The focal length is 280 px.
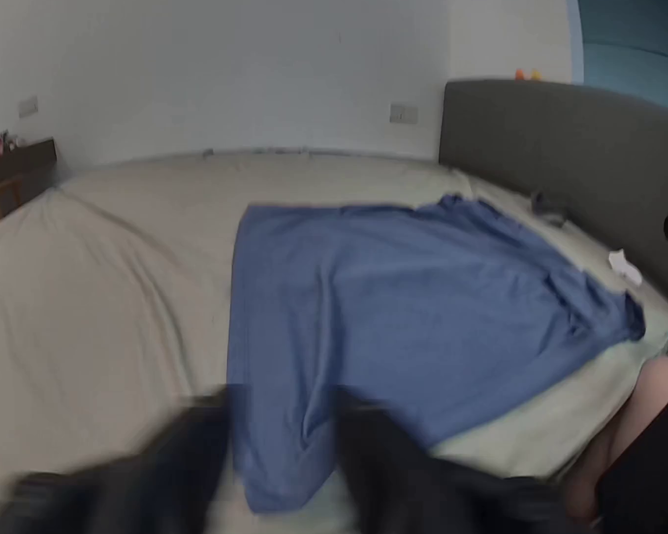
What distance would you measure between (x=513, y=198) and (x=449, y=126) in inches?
25.78

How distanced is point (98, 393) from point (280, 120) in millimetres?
1414

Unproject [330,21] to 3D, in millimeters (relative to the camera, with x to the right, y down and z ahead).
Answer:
(48, -1237, 1070)

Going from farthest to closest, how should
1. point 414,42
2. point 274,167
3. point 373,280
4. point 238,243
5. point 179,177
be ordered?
1. point 414,42
2. point 274,167
3. point 179,177
4. point 238,243
5. point 373,280

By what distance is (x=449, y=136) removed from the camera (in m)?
1.409

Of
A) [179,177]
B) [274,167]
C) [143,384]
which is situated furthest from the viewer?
[274,167]

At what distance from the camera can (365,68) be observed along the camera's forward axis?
48.66 inches

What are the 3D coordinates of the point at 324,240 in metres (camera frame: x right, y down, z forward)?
(-0.015, -0.043, 0.452)

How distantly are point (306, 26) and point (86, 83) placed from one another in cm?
120.5

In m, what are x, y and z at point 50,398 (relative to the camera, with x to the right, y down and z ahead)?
(-0.244, 0.122, 0.139)

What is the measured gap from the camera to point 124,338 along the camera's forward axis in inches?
8.80

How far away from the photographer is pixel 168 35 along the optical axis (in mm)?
890

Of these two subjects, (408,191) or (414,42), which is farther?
(414,42)

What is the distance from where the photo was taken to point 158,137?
1145mm

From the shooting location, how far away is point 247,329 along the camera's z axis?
0.263 meters

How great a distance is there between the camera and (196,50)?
0.981 metres

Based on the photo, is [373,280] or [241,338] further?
[373,280]

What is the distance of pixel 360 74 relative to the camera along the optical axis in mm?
1250

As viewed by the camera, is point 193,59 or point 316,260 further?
point 193,59

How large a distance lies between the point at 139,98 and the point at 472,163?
1.721 m

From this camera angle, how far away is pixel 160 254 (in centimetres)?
36.8

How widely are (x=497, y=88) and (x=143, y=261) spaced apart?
4.792 feet

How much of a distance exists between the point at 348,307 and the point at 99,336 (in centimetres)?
27.5
